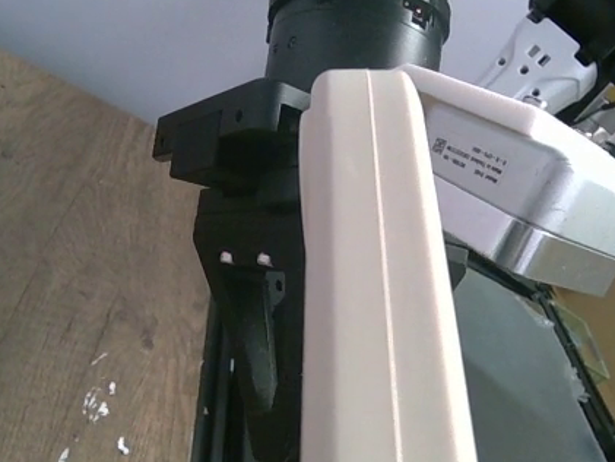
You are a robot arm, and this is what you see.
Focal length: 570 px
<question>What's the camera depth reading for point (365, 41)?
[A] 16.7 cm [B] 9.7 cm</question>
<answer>A</answer>
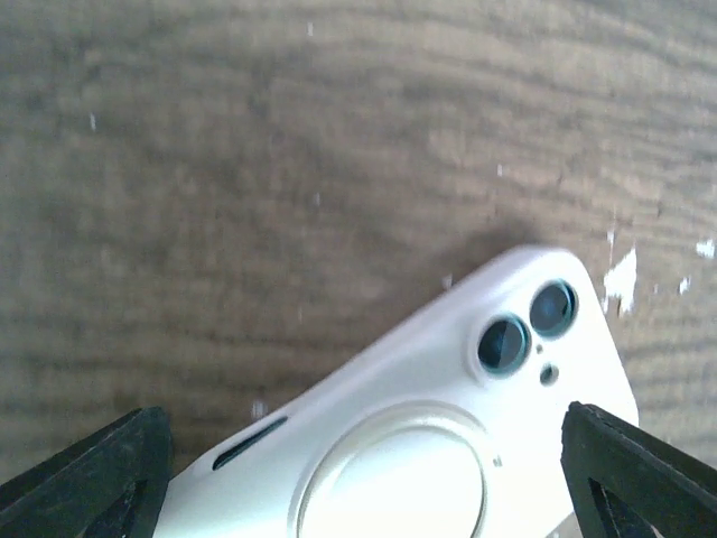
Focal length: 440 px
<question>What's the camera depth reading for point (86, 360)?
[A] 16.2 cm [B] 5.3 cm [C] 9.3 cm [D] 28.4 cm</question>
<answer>C</answer>
